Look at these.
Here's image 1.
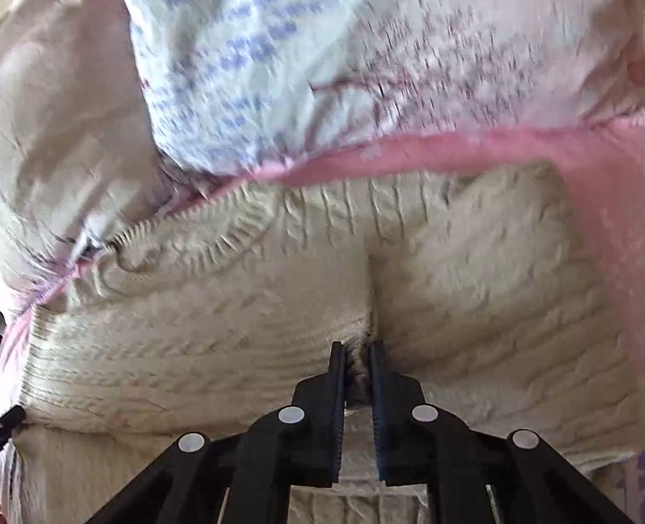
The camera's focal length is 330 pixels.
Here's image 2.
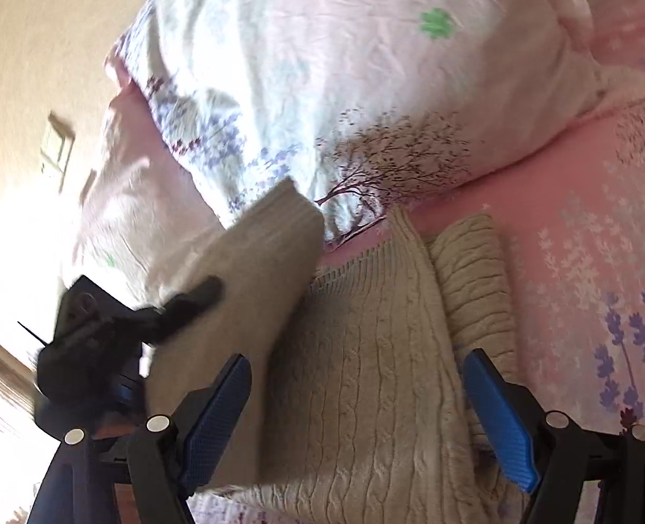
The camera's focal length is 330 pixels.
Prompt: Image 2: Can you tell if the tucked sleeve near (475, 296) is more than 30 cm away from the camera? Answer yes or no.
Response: No.

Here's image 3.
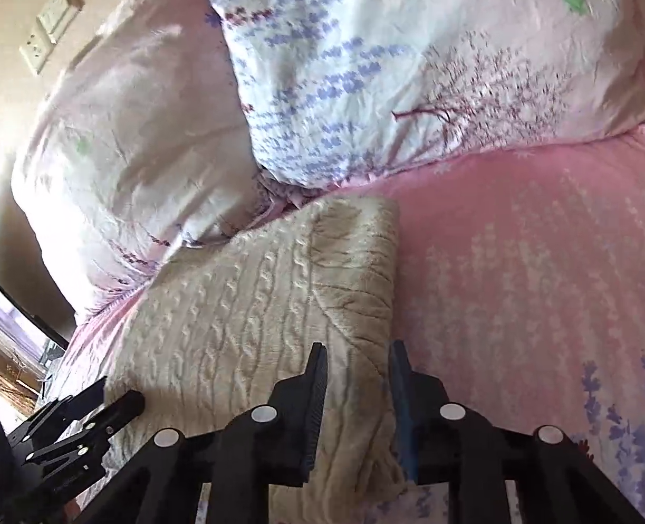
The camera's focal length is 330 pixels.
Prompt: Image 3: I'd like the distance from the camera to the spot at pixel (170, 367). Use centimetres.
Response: About 19.4 cm.

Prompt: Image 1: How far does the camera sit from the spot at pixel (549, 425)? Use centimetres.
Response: About 7.8 cm.

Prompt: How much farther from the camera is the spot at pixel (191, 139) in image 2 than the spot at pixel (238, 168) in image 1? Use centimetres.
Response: 4.9 cm.

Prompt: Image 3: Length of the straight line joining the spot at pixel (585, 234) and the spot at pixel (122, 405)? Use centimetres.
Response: About 33.6 cm.

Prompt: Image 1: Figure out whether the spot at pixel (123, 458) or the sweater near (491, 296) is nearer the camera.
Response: The sweater near (491, 296).

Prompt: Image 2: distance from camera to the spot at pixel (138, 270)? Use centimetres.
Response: About 41.9 cm.

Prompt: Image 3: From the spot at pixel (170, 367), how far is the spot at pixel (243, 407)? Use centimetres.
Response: About 7.5 cm.

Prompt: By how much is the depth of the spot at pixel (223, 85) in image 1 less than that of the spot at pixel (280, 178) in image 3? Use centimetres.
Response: 14.2 cm.

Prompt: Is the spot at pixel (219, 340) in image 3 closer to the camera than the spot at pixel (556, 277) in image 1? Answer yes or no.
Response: No.

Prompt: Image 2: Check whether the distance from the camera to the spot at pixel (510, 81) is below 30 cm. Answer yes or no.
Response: Yes.

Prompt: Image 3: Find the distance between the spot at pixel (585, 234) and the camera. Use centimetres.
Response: About 16.0 cm.

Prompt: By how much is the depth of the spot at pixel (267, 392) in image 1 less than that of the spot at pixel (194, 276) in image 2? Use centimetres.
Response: 5.5 cm.

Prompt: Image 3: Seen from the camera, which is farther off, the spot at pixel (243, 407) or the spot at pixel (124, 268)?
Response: The spot at pixel (124, 268).

